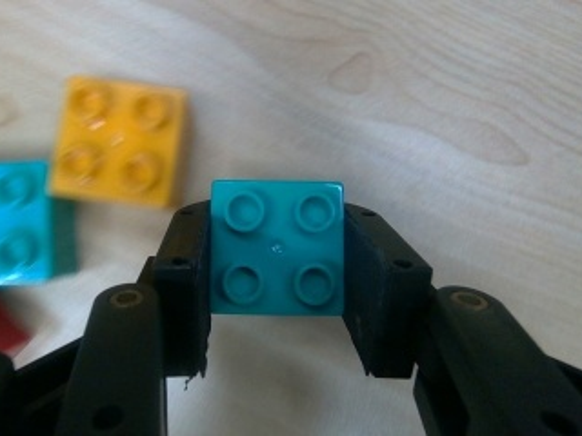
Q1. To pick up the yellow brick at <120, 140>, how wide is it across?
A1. 3.2cm

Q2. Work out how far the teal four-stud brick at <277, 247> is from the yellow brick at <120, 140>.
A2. 4.9cm

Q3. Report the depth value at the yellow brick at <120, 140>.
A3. 10.2cm

